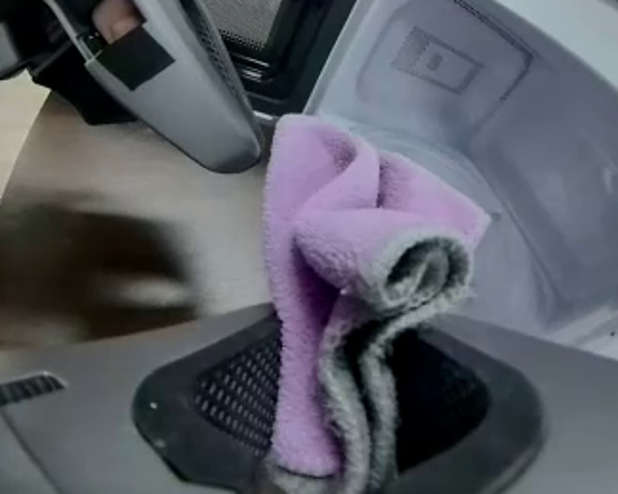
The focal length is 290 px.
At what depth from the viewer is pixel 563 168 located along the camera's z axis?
0.874 feet

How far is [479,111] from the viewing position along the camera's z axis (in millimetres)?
338

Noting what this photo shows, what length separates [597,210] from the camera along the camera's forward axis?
23.5 cm

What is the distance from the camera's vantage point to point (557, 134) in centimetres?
26.3

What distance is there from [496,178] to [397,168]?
344mm

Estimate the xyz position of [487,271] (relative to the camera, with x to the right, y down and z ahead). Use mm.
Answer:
(171, 32, 256)

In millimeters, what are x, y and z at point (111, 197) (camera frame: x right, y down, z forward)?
(-160, -32, 213)

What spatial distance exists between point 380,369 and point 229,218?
0.606 ft

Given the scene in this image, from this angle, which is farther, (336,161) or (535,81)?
(535,81)

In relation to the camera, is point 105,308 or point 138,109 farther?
point 105,308

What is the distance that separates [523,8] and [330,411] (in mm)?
192

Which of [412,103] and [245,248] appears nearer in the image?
[245,248]

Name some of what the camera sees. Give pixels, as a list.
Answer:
- folded purple cloth [351, 250]

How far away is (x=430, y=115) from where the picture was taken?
1.107 ft

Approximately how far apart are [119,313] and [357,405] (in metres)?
0.164

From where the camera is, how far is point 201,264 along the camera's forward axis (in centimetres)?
22.1

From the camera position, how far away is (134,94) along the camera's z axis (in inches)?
3.15

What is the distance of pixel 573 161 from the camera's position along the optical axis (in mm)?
252
